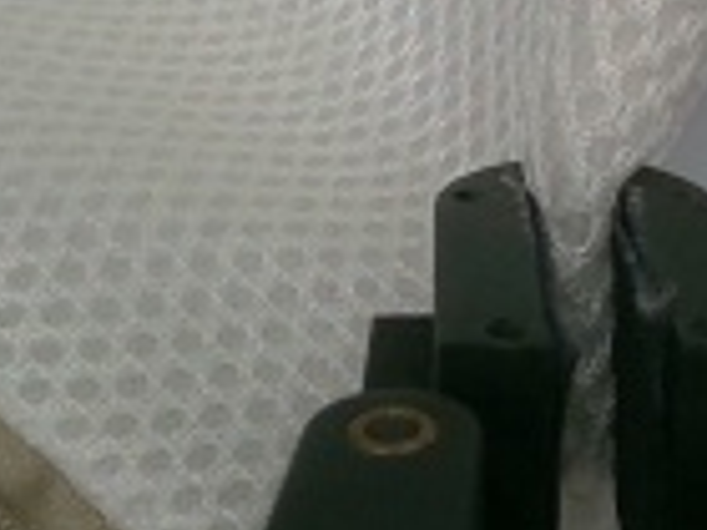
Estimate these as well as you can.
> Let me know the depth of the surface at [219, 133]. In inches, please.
6.7 in
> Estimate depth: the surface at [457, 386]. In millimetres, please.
83 mm
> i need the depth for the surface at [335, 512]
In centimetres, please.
6.8 cm
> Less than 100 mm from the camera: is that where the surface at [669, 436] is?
yes
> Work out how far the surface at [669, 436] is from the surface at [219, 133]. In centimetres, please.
10.5 cm
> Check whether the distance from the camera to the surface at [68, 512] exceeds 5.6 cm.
yes
